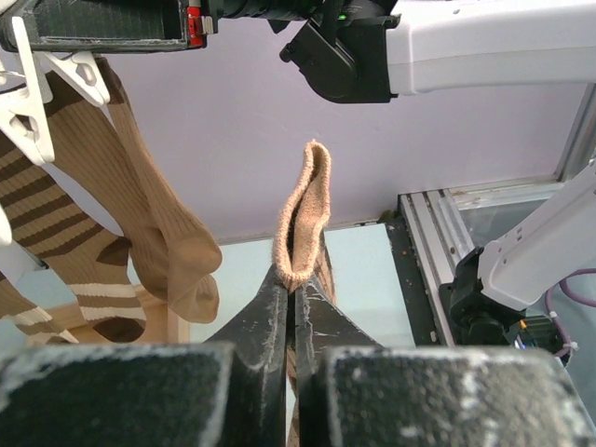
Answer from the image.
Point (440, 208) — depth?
about 71.2 cm
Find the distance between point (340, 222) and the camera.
about 78.5 cm
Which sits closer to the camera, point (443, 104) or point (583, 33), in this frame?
point (583, 33)
